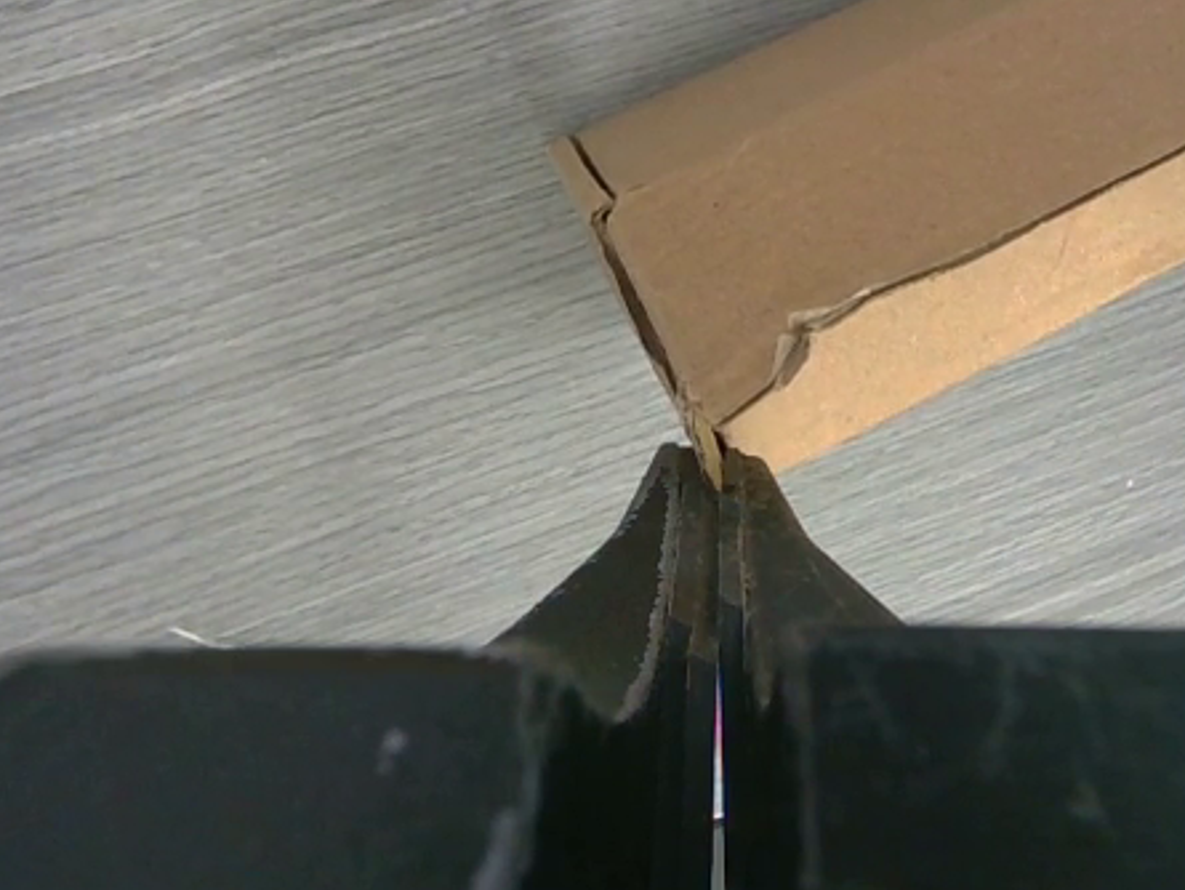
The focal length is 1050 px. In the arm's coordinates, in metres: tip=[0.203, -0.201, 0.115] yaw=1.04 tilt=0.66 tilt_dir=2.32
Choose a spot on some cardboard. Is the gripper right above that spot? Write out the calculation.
Cardboard: at (856, 217)
Spot straight below the gripper: (623, 313)
Error right in the picture ≈ 0.021 m
Error up in the picture ≈ 0.035 m
Picture right, in the arm's axes = (cos(yaw), sin(yaw)) = (cos(1.04), sin(1.04)) = (0.506, 0.862)
Picture up, in the arm's axes = (-sin(yaw), cos(yaw)) = (-0.862, 0.506)
Move = error right × picture right + error up × picture up = 0.021 × (0.506, 0.862) + 0.035 × (-0.862, 0.506) = (-0.020, 0.036) m
Target = tip + move = (0.203, -0.201) + (-0.020, 0.036) = (0.183, -0.165) m
Distance to move = √((-0.020)² + 0.036²) = 0.041 m
Lined up (within 0.02 m)? 0.041 ≥ 0.02, so no
